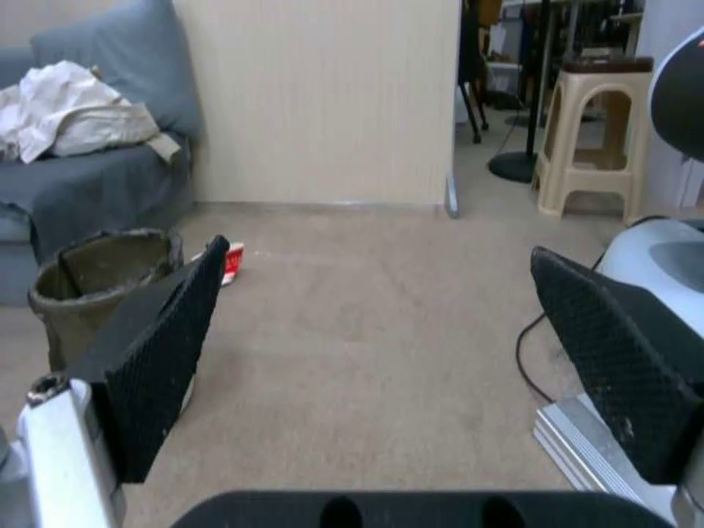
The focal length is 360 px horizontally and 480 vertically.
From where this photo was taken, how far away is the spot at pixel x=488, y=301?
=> Looks like 98 cm.
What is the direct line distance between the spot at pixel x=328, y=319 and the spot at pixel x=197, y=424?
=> The distance is about 37 cm.
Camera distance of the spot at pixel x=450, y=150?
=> Maybe 151 cm.
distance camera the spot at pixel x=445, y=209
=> Somewhere near 153 cm.
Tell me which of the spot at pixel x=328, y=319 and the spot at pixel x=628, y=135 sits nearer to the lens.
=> The spot at pixel x=328, y=319.
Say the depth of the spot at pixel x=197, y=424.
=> Estimated at 70 cm.
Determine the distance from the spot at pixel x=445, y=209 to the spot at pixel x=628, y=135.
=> It's about 68 cm.
